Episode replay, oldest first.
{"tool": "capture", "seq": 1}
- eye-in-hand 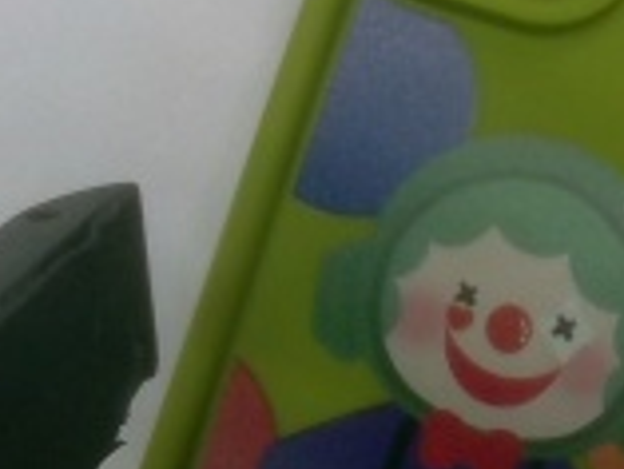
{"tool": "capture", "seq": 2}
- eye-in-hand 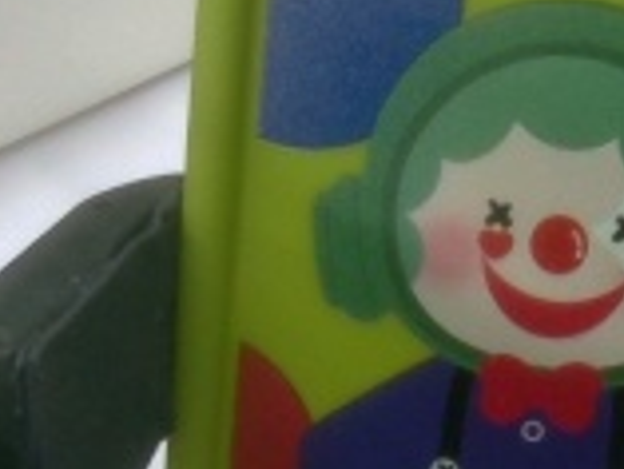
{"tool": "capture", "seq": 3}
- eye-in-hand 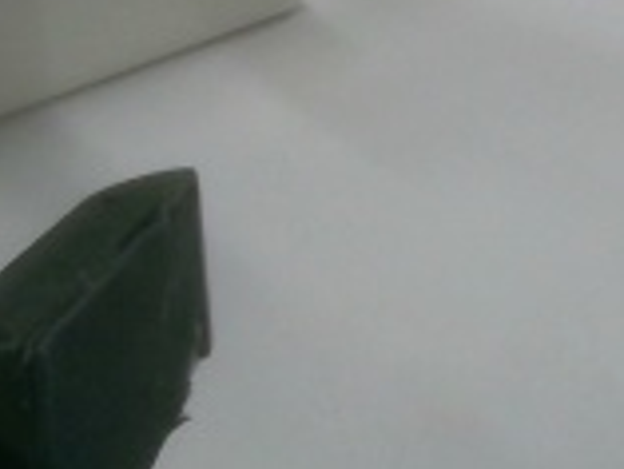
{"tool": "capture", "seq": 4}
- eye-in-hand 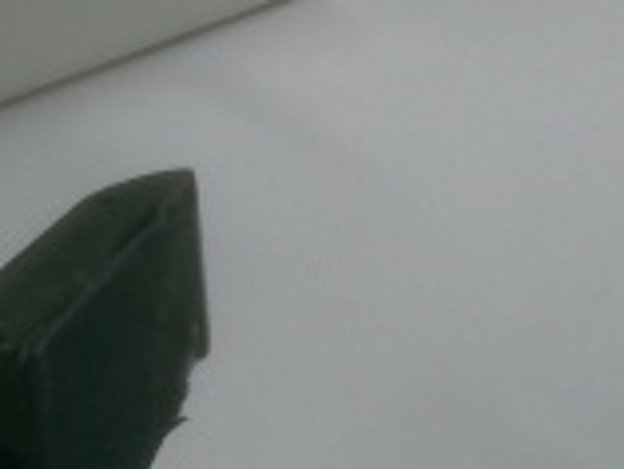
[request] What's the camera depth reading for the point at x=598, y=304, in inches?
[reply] 10.0
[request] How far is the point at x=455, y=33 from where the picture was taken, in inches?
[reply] 15.9
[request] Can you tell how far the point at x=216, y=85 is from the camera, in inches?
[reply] 15.4
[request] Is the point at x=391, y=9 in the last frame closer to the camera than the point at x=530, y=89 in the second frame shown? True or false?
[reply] false
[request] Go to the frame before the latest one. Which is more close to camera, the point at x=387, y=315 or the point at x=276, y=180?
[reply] point at x=387, y=315
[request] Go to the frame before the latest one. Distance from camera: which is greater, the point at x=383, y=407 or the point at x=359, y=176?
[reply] point at x=359, y=176
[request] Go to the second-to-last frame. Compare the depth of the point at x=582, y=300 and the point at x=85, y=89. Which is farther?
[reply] point at x=85, y=89
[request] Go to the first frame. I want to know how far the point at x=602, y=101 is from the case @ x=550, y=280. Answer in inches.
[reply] 1.0
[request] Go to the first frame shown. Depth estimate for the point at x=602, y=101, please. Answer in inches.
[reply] 4.3
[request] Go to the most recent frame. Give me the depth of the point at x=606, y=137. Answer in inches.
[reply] 12.6
